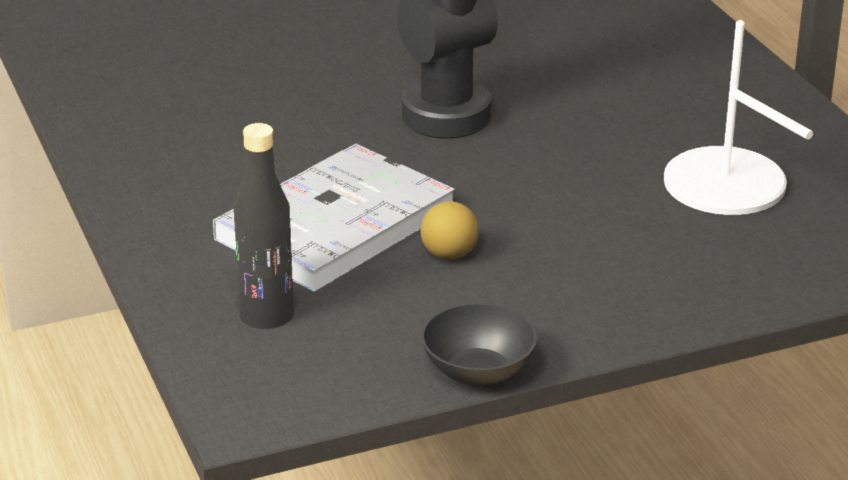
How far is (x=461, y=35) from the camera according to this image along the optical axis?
245.6 centimetres

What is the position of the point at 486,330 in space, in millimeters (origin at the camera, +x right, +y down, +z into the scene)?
(67, 97, 2132)

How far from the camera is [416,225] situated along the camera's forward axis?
233.3 centimetres

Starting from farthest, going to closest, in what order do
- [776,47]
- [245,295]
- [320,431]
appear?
[776,47], [245,295], [320,431]

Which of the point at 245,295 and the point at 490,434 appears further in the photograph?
the point at 490,434

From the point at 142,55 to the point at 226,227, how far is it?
505 mm

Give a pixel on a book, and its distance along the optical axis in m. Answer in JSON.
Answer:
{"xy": [348, 212], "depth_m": 2.316}

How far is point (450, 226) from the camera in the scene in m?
2.24

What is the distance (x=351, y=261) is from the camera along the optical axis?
2262 mm

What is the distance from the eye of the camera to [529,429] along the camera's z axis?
299.5 cm

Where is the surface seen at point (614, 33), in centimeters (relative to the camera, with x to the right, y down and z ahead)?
(26.6, -28.8, 277.3)

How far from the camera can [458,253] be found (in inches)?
88.79

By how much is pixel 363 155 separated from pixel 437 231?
8.88 inches

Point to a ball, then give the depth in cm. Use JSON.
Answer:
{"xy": [449, 230], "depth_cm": 224.0}

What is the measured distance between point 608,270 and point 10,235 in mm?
1210

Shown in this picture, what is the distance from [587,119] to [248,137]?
64.3cm

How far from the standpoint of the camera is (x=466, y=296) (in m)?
2.22

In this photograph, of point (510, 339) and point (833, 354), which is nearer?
point (510, 339)

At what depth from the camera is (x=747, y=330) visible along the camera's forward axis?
85.26 inches
